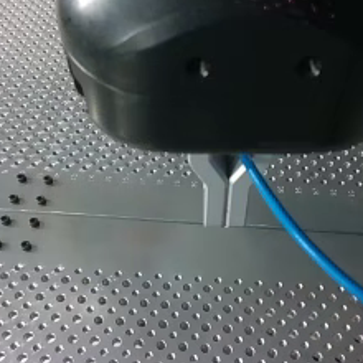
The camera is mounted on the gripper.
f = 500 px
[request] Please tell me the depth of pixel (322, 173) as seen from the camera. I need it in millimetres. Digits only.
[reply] 587
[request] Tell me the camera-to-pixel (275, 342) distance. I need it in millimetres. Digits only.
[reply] 452
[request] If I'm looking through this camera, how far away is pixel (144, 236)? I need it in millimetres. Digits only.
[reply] 526
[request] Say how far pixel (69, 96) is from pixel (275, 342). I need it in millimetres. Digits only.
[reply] 415
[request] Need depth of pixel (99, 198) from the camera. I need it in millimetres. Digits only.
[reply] 560
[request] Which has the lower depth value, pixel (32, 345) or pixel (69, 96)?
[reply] pixel (32, 345)
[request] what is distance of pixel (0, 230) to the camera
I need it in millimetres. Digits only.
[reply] 530
